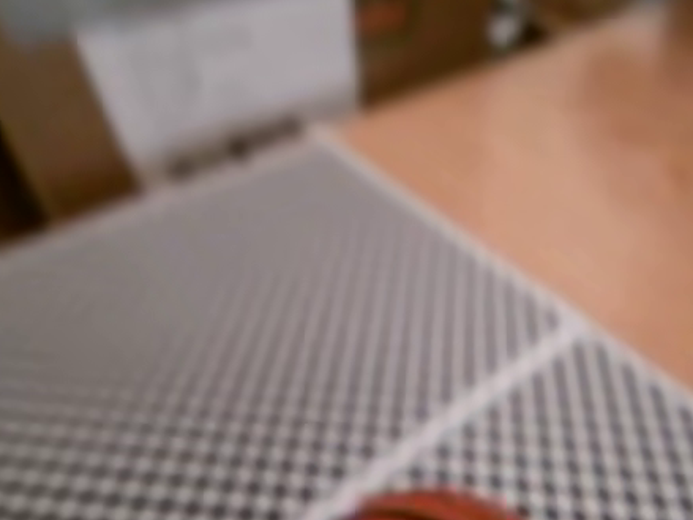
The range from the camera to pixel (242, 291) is 25.9 cm.
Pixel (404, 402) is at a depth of 21.2 cm.
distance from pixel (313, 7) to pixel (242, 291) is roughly 29.6 cm
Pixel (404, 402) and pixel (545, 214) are 14.4 cm apart.
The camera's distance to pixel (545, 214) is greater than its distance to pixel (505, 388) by 7.9 cm.
